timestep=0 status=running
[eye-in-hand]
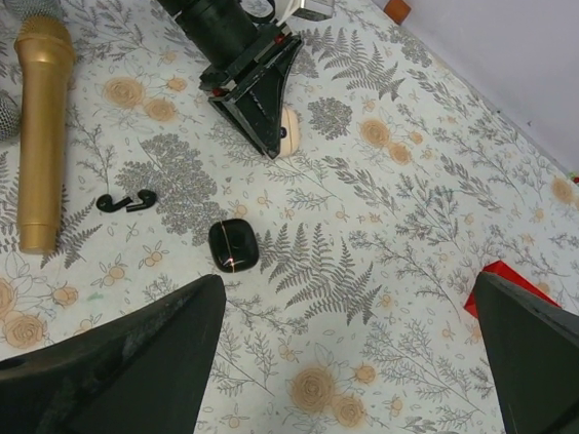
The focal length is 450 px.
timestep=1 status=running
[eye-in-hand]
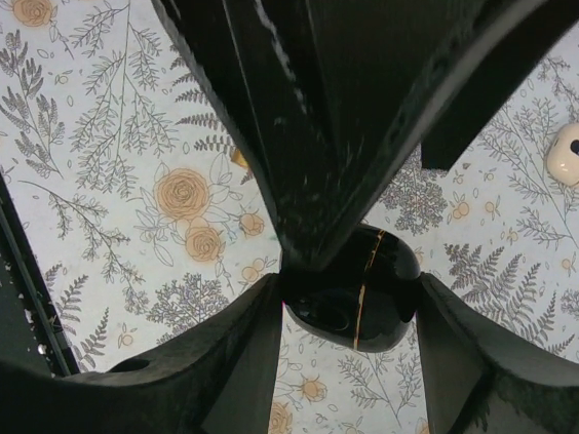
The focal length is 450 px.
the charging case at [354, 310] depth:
127 millimeters
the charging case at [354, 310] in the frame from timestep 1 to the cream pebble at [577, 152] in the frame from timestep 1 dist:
323 millimeters
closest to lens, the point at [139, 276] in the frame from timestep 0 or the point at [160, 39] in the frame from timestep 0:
the point at [139, 276] in the frame from timestep 0
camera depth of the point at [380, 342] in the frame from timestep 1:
133 millimeters
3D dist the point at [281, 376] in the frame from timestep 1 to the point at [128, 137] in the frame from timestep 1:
218 millimeters
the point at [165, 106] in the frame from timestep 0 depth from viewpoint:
508 millimeters
